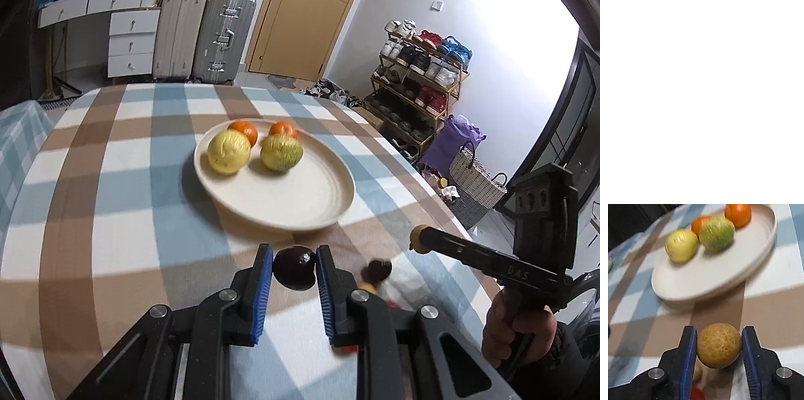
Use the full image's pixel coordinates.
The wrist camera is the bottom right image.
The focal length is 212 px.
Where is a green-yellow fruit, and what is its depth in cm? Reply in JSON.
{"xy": [717, 233], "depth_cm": 27.0}
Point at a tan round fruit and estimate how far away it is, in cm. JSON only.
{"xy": [718, 345], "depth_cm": 12.2}
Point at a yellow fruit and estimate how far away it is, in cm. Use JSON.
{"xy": [681, 245], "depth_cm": 30.4}
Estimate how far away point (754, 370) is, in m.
0.08
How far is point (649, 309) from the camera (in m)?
0.30
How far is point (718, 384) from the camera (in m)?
0.16
